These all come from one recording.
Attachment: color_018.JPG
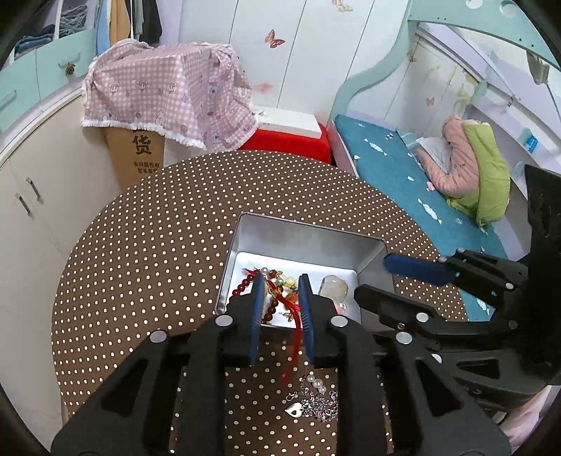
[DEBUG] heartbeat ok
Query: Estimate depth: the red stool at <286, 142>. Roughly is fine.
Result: ~118 cm.
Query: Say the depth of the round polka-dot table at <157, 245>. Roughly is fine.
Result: ~22 cm.
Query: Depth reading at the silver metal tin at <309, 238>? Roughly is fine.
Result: ~20 cm.
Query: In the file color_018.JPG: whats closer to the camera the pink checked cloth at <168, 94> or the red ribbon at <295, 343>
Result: The red ribbon.
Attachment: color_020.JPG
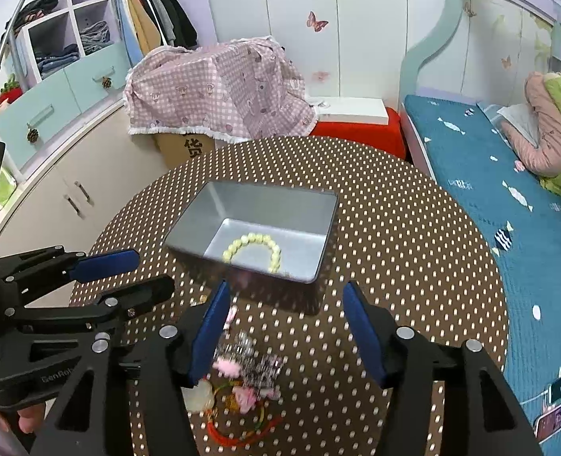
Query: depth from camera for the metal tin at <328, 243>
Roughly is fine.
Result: ~19 cm.
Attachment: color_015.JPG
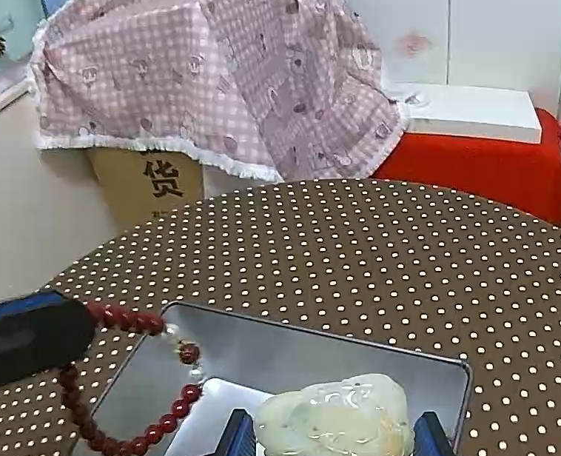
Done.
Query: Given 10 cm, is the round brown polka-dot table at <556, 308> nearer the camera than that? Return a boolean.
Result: False
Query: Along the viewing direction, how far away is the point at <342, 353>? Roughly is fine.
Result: ~18 cm.
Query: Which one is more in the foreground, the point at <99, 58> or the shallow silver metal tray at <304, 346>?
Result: The shallow silver metal tray at <304, 346>.
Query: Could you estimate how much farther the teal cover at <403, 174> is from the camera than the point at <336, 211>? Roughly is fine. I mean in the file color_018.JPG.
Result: ~71 cm.
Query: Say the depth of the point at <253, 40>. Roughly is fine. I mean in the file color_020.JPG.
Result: ~97 cm.
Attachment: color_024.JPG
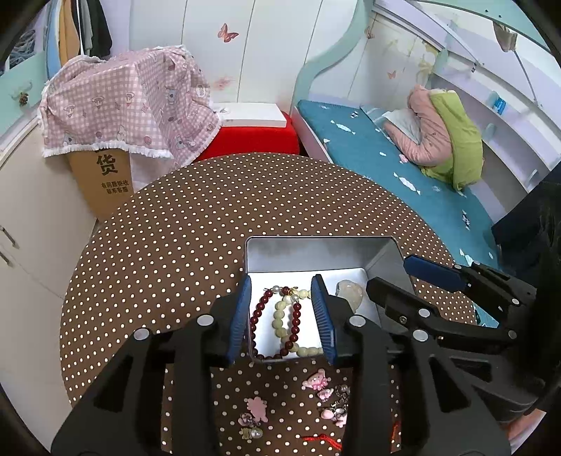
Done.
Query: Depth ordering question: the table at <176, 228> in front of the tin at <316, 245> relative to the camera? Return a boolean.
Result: False
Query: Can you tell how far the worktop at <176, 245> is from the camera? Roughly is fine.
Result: ~22 cm.
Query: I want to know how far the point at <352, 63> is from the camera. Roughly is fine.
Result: ~113 cm.
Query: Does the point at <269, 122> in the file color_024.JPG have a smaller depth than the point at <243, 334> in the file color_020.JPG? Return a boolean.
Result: False
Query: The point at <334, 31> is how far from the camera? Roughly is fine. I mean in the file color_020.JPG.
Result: ~105 cm.
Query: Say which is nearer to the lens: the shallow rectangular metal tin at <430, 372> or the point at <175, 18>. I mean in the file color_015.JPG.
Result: The shallow rectangular metal tin at <430, 372>.
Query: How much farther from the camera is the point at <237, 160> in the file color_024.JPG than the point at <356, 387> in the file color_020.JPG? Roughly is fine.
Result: 17 cm.
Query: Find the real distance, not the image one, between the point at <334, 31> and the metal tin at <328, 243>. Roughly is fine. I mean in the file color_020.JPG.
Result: ~144 cm.
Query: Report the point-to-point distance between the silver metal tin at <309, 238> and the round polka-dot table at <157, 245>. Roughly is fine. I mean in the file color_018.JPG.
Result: ~17 cm.
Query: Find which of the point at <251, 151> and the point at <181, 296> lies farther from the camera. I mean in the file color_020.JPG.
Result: The point at <251, 151>.
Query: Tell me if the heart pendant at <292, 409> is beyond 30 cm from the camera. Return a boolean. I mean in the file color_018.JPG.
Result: False
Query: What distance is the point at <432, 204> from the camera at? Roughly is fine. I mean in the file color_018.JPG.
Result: ~91 cm.
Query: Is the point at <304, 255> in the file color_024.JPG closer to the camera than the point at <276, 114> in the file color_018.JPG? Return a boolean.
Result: True
